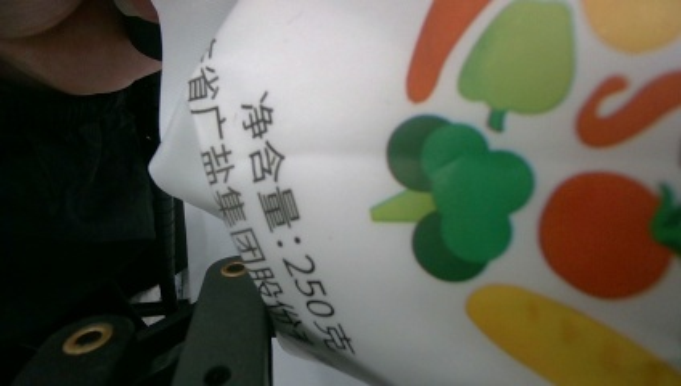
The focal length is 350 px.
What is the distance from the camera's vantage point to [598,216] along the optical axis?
44 mm

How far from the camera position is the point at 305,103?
6.1 cm

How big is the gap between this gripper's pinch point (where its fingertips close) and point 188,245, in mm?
258

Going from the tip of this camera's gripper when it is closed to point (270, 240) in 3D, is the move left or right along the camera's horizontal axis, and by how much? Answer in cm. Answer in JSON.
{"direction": "left", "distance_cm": 2.3}

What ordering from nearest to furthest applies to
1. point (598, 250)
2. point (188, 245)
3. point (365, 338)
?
point (598, 250), point (365, 338), point (188, 245)

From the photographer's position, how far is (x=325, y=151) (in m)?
0.061

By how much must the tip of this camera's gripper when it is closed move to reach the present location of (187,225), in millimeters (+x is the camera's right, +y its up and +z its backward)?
(-159, -26, -231)

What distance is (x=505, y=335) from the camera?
0.174ft

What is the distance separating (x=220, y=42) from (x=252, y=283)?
5.5cm

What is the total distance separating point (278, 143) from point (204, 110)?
20 millimetres

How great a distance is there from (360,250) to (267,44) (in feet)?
0.136

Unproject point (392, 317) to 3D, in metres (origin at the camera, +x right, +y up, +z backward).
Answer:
(0.009, -0.022, -0.062)

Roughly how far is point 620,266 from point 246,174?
61mm

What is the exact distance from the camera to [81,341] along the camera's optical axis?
0.226ft

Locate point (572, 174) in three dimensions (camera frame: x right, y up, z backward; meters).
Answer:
(0.030, 0.002, -0.045)

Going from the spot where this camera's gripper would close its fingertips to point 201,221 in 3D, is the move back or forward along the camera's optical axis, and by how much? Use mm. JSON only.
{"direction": "forward", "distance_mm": 222}

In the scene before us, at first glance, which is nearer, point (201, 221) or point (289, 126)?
point (289, 126)

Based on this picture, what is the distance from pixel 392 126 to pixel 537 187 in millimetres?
22

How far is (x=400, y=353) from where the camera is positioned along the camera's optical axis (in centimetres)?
6.3

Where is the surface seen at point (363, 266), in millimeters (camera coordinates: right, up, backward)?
(4, -13, -61)

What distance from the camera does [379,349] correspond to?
65 mm

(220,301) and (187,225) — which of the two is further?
(187,225)

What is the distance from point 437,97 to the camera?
5.1 cm

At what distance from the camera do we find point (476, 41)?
47 mm

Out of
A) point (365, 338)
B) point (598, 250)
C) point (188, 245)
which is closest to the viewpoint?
point (598, 250)
